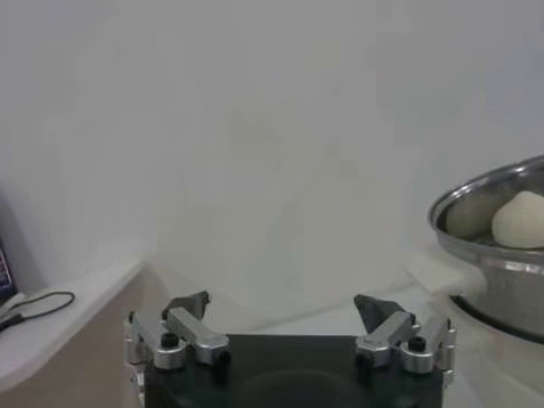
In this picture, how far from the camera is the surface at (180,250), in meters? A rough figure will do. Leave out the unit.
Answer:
0.72
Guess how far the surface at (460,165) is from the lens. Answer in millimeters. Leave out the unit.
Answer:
660
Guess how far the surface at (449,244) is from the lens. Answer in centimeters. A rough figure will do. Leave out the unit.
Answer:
34
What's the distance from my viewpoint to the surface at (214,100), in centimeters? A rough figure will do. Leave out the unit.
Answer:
67
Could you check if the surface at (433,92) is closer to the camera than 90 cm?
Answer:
Yes.
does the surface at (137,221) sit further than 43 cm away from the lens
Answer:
Yes.
